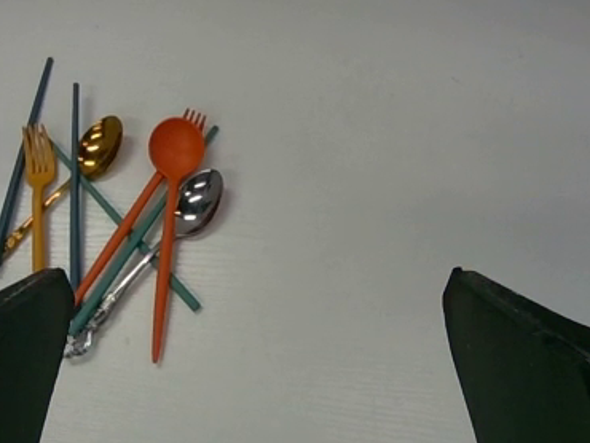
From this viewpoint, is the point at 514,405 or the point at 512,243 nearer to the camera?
the point at 514,405

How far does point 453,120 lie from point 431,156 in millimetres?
37

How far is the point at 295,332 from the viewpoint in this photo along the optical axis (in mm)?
432

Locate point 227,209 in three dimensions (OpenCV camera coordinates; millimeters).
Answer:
(-50, -9, 462)

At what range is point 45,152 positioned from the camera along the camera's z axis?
470 millimetres

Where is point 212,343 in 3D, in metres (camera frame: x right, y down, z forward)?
(-0.056, 0.083, 0.428)

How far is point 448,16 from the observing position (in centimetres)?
52.6

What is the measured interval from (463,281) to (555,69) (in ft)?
1.421

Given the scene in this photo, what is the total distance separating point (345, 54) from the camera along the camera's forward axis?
511 mm

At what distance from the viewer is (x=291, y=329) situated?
433 mm

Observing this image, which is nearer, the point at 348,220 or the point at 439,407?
the point at 439,407

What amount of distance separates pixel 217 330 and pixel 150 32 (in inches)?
10.12

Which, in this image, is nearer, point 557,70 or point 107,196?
point 107,196

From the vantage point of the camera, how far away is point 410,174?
1.559 feet

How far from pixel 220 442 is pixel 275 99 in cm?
25.6

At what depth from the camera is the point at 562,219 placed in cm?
46.6

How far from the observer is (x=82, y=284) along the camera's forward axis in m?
0.430

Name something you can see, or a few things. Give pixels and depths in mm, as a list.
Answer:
- gold spoon (101, 145): 452 mm
- yellow fork (37, 158): 468 mm
- orange spoon (174, 150): 458 mm
- silver spoon (198, 201): 437 mm
